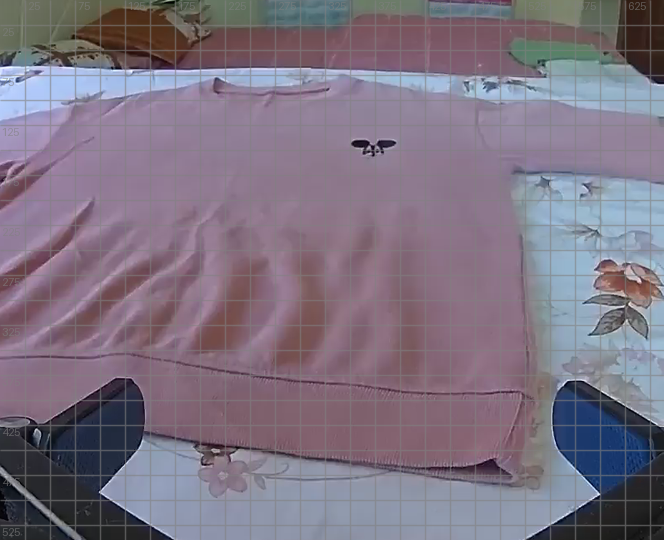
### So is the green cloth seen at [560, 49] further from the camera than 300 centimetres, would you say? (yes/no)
no

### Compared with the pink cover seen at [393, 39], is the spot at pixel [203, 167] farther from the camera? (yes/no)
no

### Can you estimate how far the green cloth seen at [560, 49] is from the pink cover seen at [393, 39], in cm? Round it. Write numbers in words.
fifty-two centimetres

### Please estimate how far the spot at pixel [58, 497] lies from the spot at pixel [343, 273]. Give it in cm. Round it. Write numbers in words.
thirty-four centimetres

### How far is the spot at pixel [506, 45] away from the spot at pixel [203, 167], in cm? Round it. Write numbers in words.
one hundred fifty-three centimetres

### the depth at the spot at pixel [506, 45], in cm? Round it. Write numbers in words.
one hundred seventy-nine centimetres

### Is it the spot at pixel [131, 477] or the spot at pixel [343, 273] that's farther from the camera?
the spot at pixel [343, 273]

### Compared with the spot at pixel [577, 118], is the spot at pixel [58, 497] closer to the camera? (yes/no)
yes

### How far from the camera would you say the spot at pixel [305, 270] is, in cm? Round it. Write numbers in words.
forty-one centimetres

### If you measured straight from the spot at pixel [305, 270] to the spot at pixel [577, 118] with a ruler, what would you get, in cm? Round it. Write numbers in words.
thirty-nine centimetres

